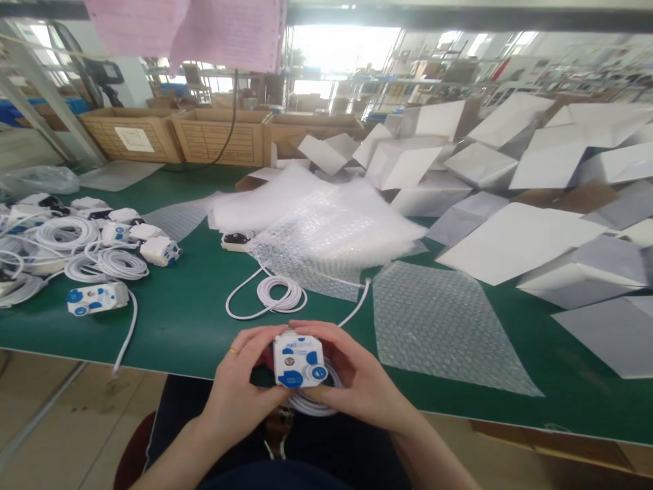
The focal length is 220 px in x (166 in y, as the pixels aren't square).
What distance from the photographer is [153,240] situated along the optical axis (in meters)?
0.34

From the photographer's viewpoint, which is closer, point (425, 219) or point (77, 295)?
point (77, 295)

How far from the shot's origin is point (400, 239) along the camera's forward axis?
40.6cm

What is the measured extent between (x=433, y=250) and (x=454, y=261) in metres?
0.08

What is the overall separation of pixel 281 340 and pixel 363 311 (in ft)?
0.61

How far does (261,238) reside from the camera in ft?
1.21

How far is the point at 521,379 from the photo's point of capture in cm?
35.1

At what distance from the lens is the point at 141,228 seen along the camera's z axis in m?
0.35

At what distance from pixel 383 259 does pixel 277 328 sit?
0.26 meters

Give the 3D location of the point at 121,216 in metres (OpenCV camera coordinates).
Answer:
(-0.428, -0.082, 0.369)

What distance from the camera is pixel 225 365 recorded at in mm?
215

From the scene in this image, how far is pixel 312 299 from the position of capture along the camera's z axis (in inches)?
14.69

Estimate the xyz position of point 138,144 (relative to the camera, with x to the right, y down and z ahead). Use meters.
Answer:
(-0.651, -0.474, 0.633)

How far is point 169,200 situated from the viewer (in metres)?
0.92

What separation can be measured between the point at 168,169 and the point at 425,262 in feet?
3.22

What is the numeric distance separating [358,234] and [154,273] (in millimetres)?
391

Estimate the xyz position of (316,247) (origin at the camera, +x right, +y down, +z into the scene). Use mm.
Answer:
(-19, 7, 366)

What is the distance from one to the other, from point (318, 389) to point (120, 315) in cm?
32.6

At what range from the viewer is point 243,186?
582 millimetres
